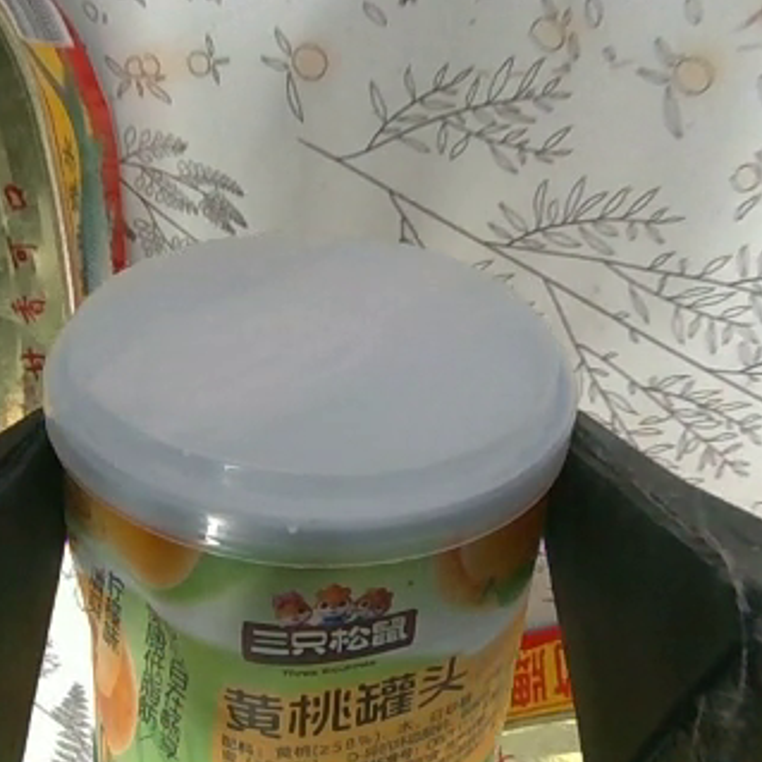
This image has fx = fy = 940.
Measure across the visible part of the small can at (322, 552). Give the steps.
Actual size ≈ 6.0 cm
Edges: (75, 552), (536, 552)
Size in pixels = 536 − 75 = 461 px
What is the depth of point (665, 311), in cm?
22.2
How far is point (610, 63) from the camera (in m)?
0.212
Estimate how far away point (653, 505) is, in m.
0.099
